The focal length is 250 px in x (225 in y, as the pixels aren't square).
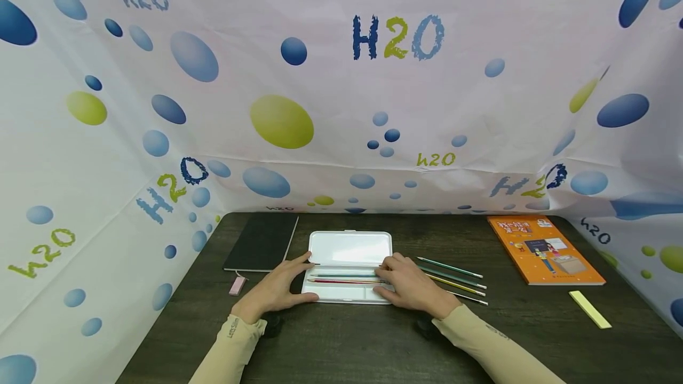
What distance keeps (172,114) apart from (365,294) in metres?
0.579

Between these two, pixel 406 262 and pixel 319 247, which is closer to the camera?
pixel 406 262

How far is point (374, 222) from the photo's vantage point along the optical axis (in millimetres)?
749

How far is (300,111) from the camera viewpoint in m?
0.448

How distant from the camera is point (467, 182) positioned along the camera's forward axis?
1.825 ft

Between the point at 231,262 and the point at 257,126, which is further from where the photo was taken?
the point at 231,262

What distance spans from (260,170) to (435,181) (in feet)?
1.339

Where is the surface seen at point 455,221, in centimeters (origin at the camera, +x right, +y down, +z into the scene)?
(32.2, 9.4, 71.8)

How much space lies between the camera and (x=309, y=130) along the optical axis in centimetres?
48.1

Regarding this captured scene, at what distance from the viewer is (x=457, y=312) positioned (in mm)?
431

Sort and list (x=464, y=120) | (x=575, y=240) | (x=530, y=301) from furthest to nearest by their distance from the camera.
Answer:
(x=575, y=240)
(x=530, y=301)
(x=464, y=120)

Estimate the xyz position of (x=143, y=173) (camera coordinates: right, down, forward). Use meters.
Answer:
(-0.404, -0.041, 0.508)

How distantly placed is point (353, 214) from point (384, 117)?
0.407 m

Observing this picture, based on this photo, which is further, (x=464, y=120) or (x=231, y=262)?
(x=231, y=262)

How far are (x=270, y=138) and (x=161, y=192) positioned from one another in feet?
0.939

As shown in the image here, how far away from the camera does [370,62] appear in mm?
387

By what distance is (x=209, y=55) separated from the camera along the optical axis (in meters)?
0.394

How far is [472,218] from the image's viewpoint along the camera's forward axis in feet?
2.375

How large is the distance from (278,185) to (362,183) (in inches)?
8.47

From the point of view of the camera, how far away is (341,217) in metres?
0.798

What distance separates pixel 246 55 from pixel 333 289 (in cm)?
51.4

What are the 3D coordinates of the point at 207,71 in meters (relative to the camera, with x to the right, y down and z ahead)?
(-0.224, -0.221, 0.418)

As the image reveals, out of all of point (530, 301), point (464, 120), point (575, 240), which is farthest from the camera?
point (575, 240)
